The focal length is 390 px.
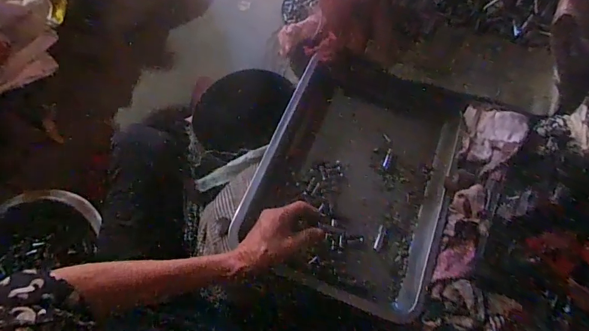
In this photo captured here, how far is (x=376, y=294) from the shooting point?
1.824 ft

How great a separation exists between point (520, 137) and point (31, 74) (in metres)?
1.07

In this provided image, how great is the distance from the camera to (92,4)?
3.531ft

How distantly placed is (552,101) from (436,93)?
17.6cm

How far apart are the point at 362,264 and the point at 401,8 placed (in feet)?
1.48

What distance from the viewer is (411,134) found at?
2.172 feet

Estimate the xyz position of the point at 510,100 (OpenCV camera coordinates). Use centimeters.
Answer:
(34.7, -10.5, 61.3)

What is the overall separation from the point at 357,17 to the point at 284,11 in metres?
0.46

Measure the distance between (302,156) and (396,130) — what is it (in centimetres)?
17.4

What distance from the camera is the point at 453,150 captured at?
62.8 centimetres

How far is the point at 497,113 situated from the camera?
61.0 centimetres

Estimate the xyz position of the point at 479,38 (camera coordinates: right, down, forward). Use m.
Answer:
(0.324, -0.223, 0.671)

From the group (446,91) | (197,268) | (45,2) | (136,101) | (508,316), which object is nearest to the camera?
(197,268)

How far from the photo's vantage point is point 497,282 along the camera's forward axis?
1.781 feet

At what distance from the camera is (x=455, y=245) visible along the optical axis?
0.55 meters

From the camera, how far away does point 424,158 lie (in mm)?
649

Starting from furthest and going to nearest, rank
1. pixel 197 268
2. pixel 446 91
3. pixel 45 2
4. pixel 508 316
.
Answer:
pixel 45 2 > pixel 446 91 > pixel 508 316 > pixel 197 268

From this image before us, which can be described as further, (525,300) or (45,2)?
(45,2)

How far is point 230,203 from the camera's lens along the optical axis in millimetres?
597

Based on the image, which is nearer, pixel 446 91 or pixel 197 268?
pixel 197 268

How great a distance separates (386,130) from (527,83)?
0.761 ft

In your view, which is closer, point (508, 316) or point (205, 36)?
point (508, 316)

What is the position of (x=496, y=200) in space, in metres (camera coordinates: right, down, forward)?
(0.295, 0.052, 0.564)
